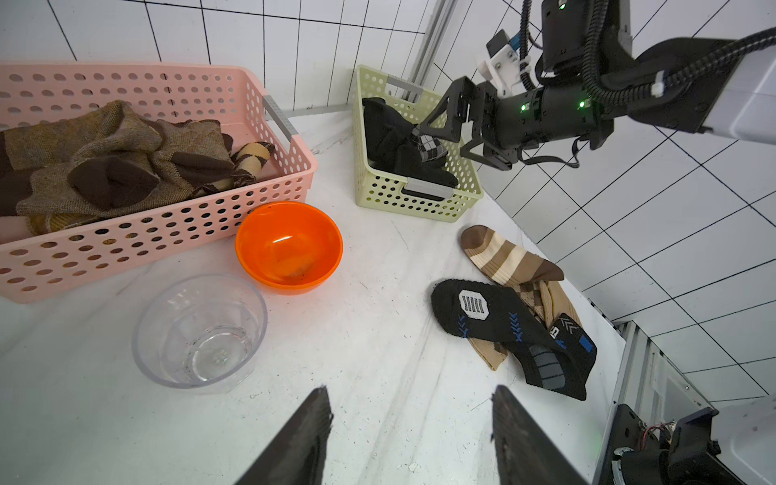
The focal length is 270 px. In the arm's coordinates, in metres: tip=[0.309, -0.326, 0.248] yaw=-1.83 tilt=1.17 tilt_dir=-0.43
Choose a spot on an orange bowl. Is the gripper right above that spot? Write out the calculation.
Orange bowl: pixel (289, 247)
Spot straight below the gripper: (309, 445)
Error right in the image: about -0.065 m
Error up in the image: about 0.190 m
Image right, in the arm's axes = (cos(yaw), sin(yaw)) = (cos(-1.83), sin(-1.83)) = (-0.256, -0.967)
Image up, in the arm's axes = (-sin(yaw), cos(yaw)) = (0.967, -0.256)
Move = error right * image right + error up * image up = -0.065 * (-0.256, -0.967) + 0.190 * (0.967, -0.256) = (0.200, 0.014) m
Target = tip + move = (0.309, -0.326) + (0.200, 0.014) = (0.509, -0.312) m
Distance to move = sqrt(0.200^2 + 0.014^2) = 0.200 m
Lined up (within 0.02 m)? 0.200 >= 0.02, so no
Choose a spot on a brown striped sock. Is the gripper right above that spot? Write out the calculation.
Brown striped sock: pixel (504, 259)
Spot straight below the gripper: (309, 445)
Error right in the image: about 0.275 m
Error up in the image: about 0.255 m
Image right, in the arm's axes = (cos(yaw), sin(yaw)) = (cos(-1.83), sin(-1.83)) = (-0.256, -0.967)
Image up, in the arm's axes = (-sin(yaw), cos(yaw)) = (0.967, -0.256)
Move = error right * image right + error up * image up = 0.275 * (-0.256, -0.967) + 0.255 * (0.967, -0.256) = (0.176, -0.331) m
Target = tip + move = (0.309, -0.326) + (0.176, -0.331) = (0.485, -0.657) m
Distance to move = sqrt(0.176^2 + (-0.331)^2) = 0.375 m
Lined up (within 0.02 m)? 0.375 >= 0.02, so no
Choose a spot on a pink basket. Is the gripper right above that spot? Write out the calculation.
Pink basket: pixel (168, 235)
Spot straight below the gripper: (309, 445)
Error right in the image: about -0.178 m
Error up in the image: about 0.159 m
Image right, in the arm's axes = (cos(yaw), sin(yaw)) = (cos(-1.83), sin(-1.83)) = (-0.256, -0.967)
Image up, in the arm's axes = (-sin(yaw), cos(yaw)) = (0.967, -0.256)
Move = error right * image right + error up * image up = -0.178 * (-0.256, -0.967) + 0.159 * (0.967, -0.256) = (0.199, 0.131) m
Target = tip + move = (0.309, -0.326) + (0.199, 0.131) = (0.508, -0.195) m
Distance to move = sqrt(0.199^2 + 0.131^2) = 0.238 m
Lined up (within 0.02 m)? 0.238 >= 0.02, so no
